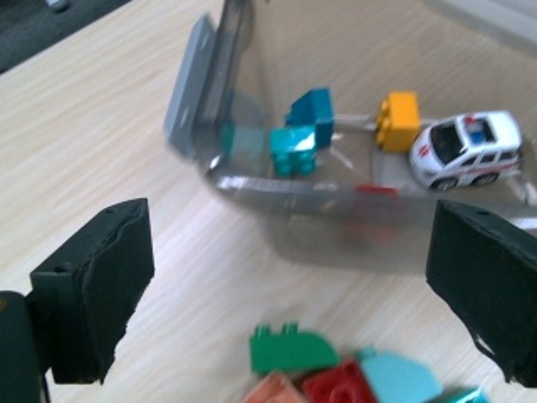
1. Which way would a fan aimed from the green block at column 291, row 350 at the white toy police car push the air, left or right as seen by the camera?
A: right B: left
A
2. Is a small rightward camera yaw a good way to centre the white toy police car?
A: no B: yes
B
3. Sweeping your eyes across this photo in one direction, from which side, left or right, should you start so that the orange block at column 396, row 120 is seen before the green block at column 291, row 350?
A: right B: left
A
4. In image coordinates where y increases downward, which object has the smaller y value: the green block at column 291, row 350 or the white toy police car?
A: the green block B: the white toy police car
B
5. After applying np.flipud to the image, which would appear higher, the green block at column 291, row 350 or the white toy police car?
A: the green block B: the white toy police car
A
